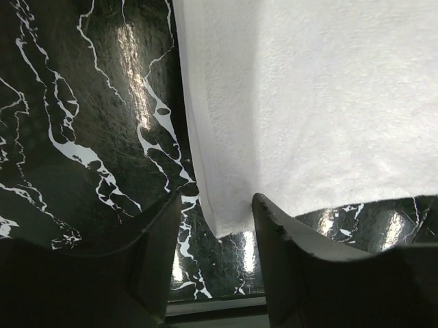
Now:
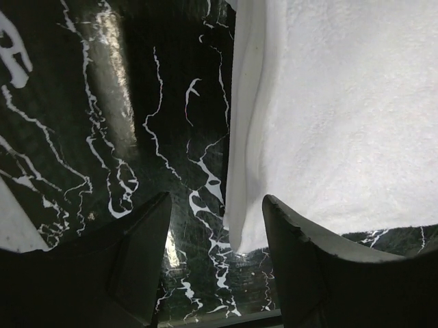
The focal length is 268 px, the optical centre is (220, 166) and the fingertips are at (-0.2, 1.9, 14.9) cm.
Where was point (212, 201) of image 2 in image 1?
[163, 136]
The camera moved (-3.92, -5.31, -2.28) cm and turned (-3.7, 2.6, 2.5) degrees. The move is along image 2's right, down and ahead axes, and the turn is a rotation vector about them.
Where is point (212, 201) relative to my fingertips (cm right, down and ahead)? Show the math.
Match in image 1: (163, 136)
Lens distortion: small
Without the rotation = (163, 136) rotated by (3.7, -2.6, -2.5) degrees = (148, 121)
Disparity in y = 121 − 201 = -80 px
Pixels from centre = 121 − 166 = -45 px
Depth = (focal length × move down − pixels from centre × move ahead) ÷ disparity = (268 × (-5.31) − (-45) × (-2.28)) ÷ (-80) = (-1423.08 − 102.6) ÷ (-80) = -1525.68 ÷ (-80) = 19.1 cm
Right of the camera = (x − centre x) × depth ÷ focal length = (212 − 220) × 19.1 ÷ 268 = -0.6 cm
Down from the camera = (y − centre y) × depth ÷ focal length = (201 − 166) × 19.1 ÷ 268 = 2.5 cm
Offset = (right, down, depth) − fingertips = (-0.6, 2.5, 19.1) − (-0.2, 1.9, 14.9) = (-0.4, 0.6, 4.2) cm
Would closing now pinch that exact spot? no
